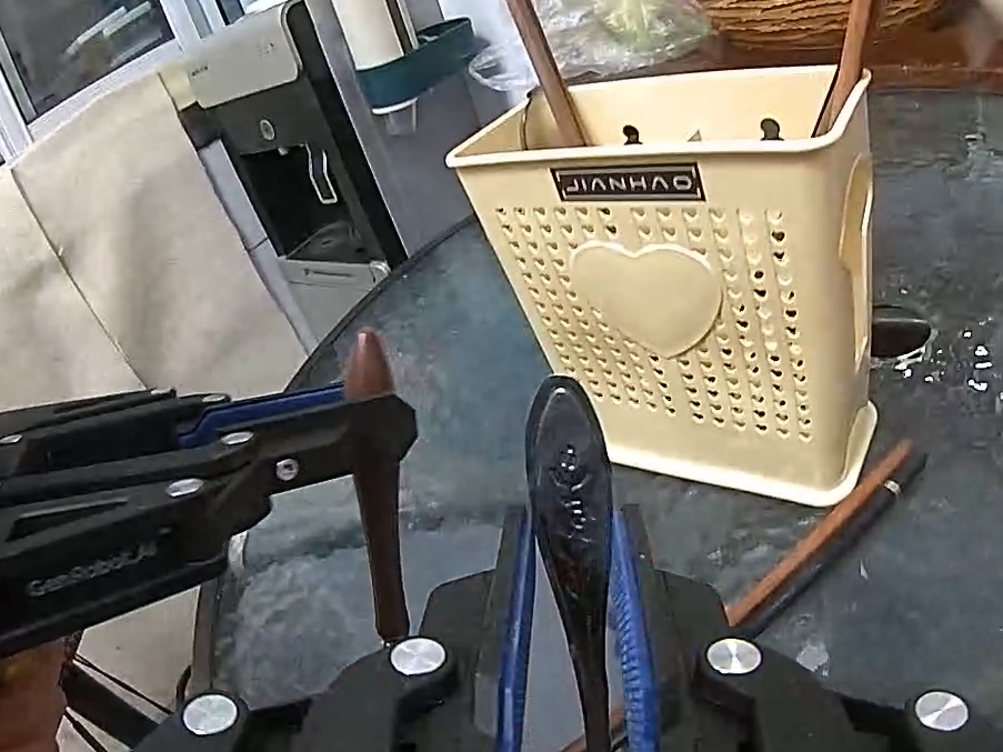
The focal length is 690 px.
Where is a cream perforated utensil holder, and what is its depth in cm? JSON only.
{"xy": [689, 270], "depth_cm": 21.7}
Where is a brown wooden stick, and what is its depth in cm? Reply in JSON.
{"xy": [899, 455], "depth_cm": 26.0}
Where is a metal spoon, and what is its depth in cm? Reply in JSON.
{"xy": [565, 445], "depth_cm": 13.8}
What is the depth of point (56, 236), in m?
0.825
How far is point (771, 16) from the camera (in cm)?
72.1
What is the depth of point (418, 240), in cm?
101.9
